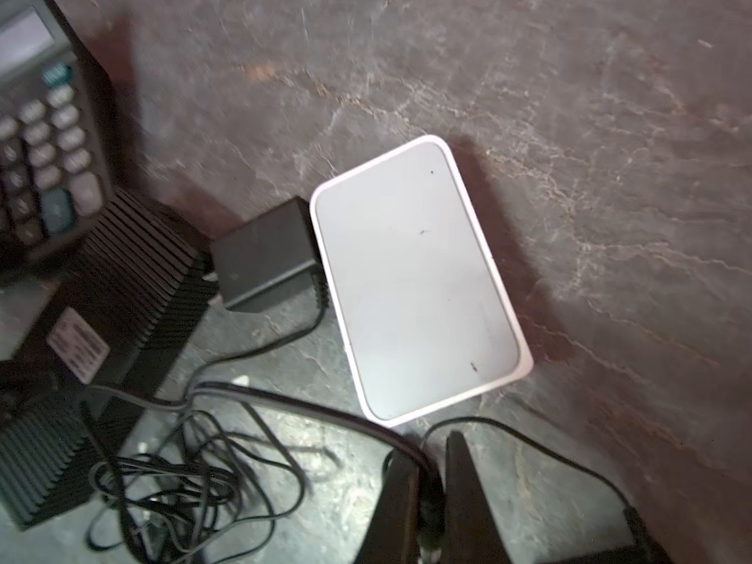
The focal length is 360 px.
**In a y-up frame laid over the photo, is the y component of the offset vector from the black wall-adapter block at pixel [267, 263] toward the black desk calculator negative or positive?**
positive

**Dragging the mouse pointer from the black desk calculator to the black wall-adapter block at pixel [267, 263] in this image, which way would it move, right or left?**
right

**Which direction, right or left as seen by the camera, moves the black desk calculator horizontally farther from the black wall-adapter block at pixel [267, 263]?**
left

